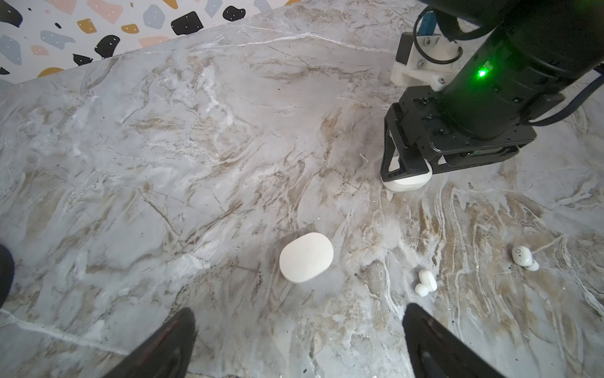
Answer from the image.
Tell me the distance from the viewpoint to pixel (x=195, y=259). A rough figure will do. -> Roughly 24 cm.
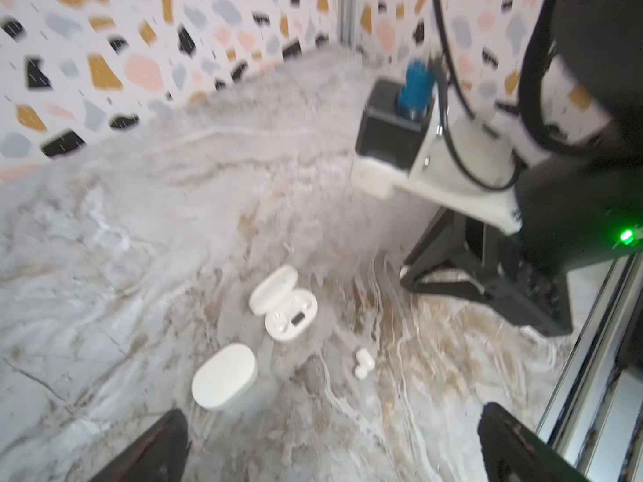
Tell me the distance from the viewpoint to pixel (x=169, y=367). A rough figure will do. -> Roughly 30 cm.
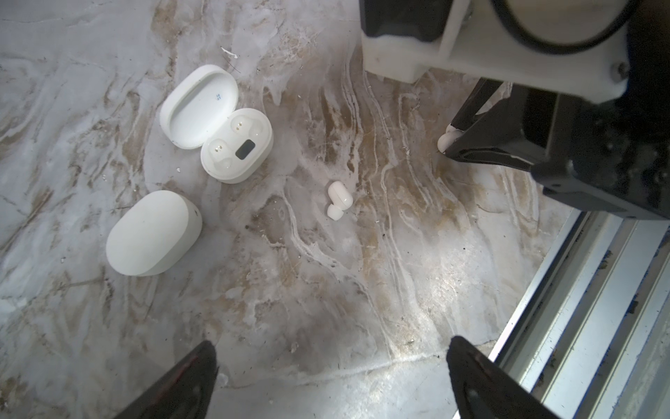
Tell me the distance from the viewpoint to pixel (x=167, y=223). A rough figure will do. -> Roughly 16 cm.
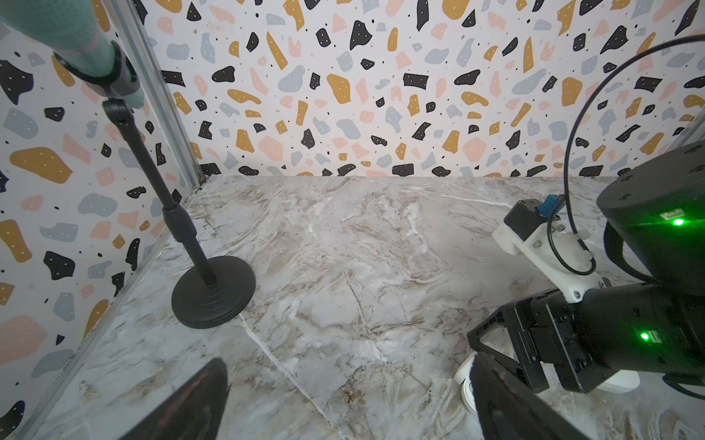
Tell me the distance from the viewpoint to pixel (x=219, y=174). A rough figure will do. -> Roughly 62 cm.
